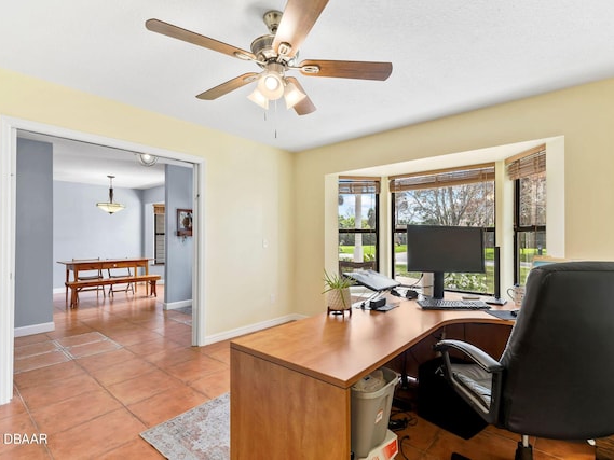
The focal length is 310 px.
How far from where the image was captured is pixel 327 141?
4118 mm

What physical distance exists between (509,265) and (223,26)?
3423mm

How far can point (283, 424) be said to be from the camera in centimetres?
130

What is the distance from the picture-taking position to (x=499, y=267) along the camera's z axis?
3343mm

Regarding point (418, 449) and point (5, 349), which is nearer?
point (418, 449)

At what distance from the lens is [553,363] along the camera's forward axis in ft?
4.09

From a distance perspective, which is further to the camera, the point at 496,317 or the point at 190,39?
the point at 496,317

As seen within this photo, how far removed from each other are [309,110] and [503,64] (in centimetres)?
139

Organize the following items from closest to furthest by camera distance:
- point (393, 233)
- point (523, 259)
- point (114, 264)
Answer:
point (523, 259)
point (393, 233)
point (114, 264)

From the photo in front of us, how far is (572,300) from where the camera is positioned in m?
1.18

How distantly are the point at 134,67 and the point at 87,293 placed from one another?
6393mm

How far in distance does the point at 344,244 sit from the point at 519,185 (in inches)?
85.1

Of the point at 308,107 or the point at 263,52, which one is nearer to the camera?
the point at 263,52

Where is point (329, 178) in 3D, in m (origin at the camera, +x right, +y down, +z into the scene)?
(0.31, -0.72, 4.35)

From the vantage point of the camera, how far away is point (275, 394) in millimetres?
1327

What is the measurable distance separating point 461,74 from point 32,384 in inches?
170

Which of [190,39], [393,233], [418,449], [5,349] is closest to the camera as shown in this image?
[190,39]

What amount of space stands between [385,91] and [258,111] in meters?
1.25

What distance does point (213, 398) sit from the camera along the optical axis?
249cm

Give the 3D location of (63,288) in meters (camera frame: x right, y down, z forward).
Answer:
(-5.62, 1.34, 7.17)

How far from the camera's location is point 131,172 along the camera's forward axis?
642cm

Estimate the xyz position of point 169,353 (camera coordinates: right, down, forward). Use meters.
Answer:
(-1.48, 1.34, 3.37)

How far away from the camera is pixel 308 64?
172 centimetres
